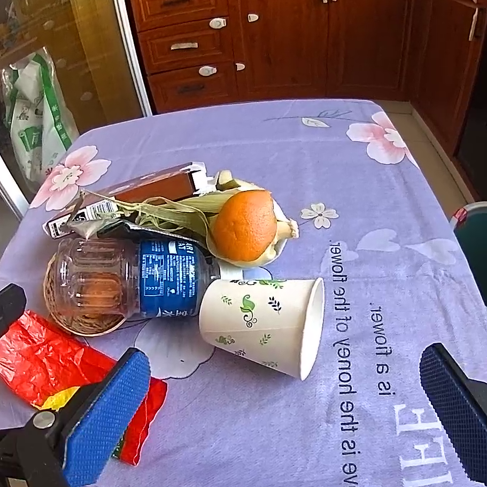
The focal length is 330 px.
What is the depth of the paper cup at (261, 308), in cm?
23.7
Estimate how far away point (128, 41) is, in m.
1.073
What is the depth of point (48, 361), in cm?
23.7
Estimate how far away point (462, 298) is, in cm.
28.7
